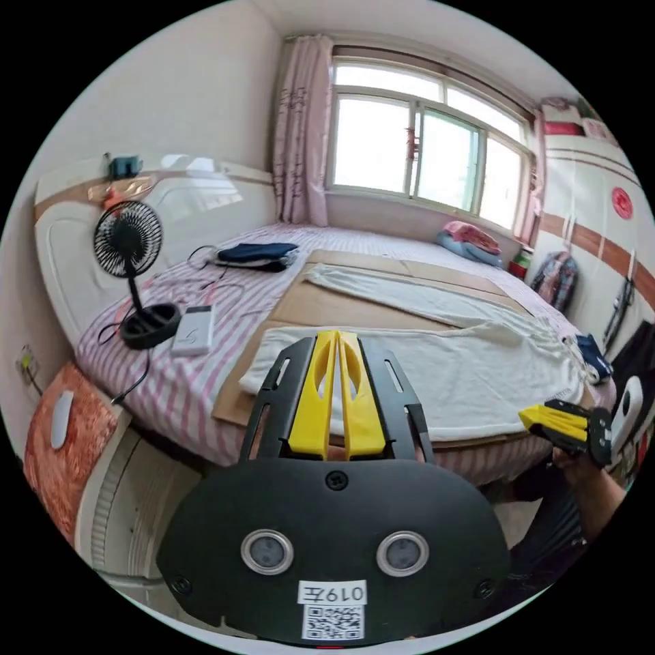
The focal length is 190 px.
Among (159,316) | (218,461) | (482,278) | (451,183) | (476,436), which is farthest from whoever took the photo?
(451,183)

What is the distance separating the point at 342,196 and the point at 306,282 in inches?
84.20

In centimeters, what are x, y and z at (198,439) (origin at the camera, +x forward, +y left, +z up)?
(31.5, 27.8, -22.4)

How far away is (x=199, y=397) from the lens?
13.26 inches

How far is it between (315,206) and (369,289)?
1.981 metres

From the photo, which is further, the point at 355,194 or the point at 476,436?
the point at 355,194

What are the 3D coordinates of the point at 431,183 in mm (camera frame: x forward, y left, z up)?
(2201, -1585, 2327)

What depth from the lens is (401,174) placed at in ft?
7.151

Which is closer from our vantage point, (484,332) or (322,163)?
(484,332)

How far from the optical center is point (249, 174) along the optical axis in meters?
1.426

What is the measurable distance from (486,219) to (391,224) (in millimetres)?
1878

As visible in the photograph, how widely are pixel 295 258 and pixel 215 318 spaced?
678mm

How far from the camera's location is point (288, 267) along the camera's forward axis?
1020mm

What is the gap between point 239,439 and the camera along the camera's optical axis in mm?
309

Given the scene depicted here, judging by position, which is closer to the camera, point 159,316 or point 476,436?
point 476,436

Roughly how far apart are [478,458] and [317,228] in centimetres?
243.7

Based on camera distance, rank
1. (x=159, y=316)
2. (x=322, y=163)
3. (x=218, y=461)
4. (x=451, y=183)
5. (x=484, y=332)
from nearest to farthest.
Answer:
(x=218, y=461), (x=159, y=316), (x=484, y=332), (x=322, y=163), (x=451, y=183)

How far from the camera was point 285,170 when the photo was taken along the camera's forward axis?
6.112 ft

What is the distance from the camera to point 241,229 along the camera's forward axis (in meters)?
1.507

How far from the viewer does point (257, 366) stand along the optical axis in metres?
0.383

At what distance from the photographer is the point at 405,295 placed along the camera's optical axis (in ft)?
2.578

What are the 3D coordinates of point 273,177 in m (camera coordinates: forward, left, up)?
(1.910, 0.710, 1.976)

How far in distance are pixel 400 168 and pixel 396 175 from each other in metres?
0.117
